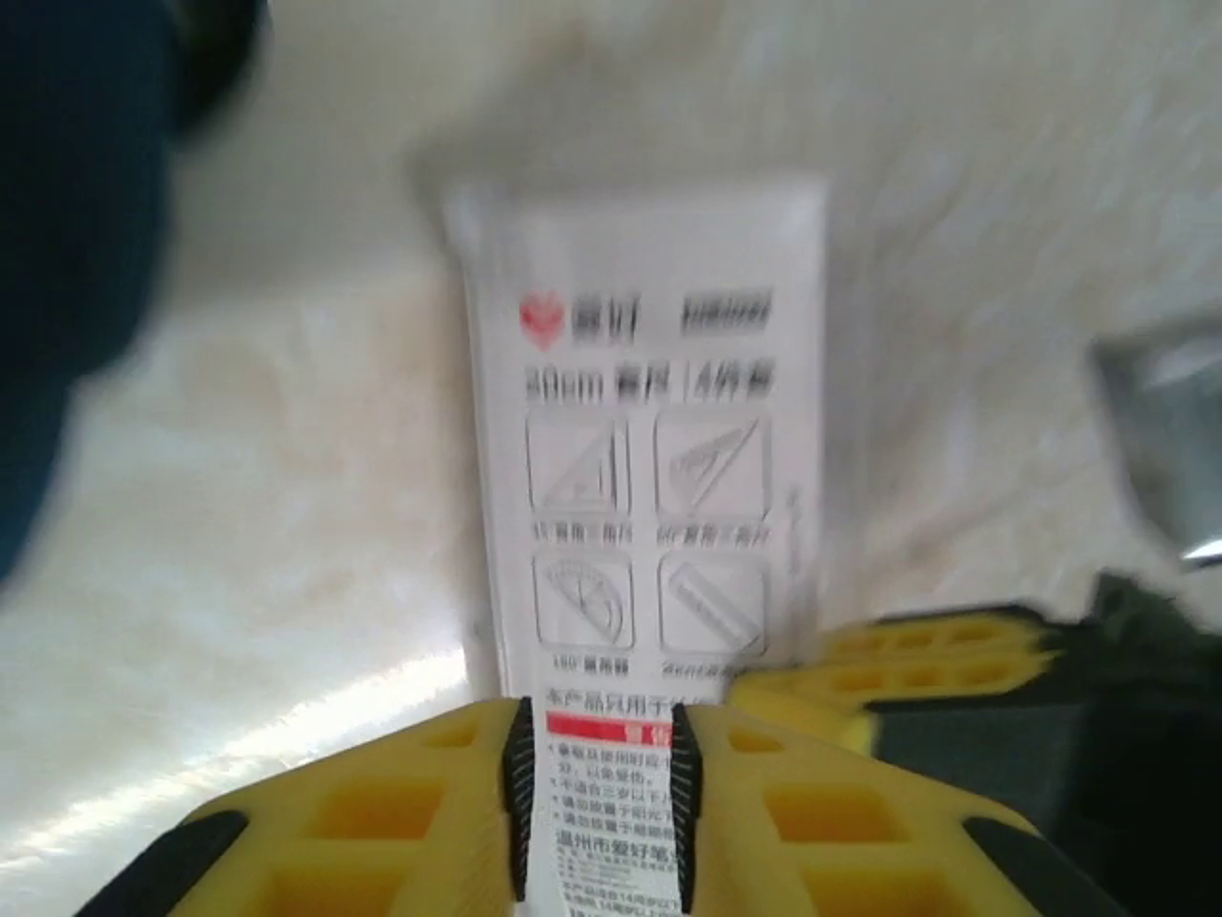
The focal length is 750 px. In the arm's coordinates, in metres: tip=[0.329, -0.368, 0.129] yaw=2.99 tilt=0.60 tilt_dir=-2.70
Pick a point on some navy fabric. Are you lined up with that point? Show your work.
Navy fabric: pixel (86, 86)
Spot straight below the gripper: (391, 553)
Offset right in the picture ≈ -0.056 m
Offset up in the picture ≈ 0.098 m
Picture right, in the arm's axes = (cos(yaw), sin(yaw)) = (cos(2.99), sin(2.99)) = (-0.989, 0.151)
Picture up, in the arm's axes = (-sin(yaw), cos(yaw)) = (-0.151, -0.989)
Move = offset right × picture right + offset up × picture up = -0.056 × (-0.989, 0.151) + 0.098 × (-0.151, -0.989) = (0.041, -0.105) m
New position = tip + move = (0.329, -0.368) + (0.041, -0.105) = (0.370, -0.473) m
Length of the move = √(0.041² + (-0.105)²) = 0.113 m
Lined up (within 0.02 m)? 0.113 ≥ 0.02, so no
